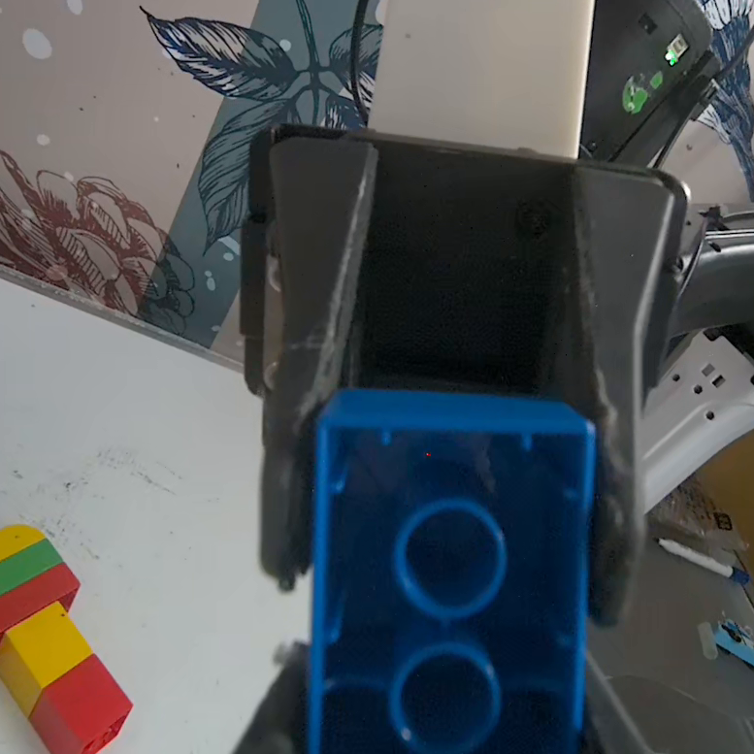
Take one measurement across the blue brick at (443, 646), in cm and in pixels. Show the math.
Physical span ≈ 3.2 cm
Opposite edges: (312, 642), (584, 651)
Span in pixels = √((584 − 312)² + (651 − 642)²) = 272 px
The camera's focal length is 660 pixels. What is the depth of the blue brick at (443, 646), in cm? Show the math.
Distance from the camera = focal length × physical span ÷ span in pixels = 660 × 3.2 ÷ 272 = 7.8 cm
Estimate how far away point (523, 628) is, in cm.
7.8
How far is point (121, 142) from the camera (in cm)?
61.1
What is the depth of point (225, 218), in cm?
66.1
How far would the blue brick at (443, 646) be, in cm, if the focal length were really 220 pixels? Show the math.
Distance from the camera = focal length × physical span ÷ span in pixels = 220 × 3.2 ÷ 272 = 2.6 cm
